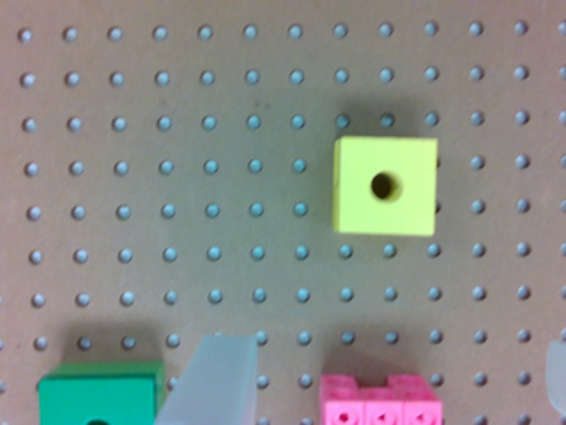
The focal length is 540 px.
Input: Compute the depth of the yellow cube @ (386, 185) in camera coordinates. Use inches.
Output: Its depth is about 11.9 in.
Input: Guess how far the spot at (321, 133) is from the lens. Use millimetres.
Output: That's 308 mm.
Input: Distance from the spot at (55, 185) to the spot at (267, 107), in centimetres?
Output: Looks like 12.8 cm.
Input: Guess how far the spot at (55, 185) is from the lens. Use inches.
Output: 12.2 in or so.
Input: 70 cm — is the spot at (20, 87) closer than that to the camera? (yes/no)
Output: Yes.
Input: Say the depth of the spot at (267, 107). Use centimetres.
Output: 30.7 cm or so.
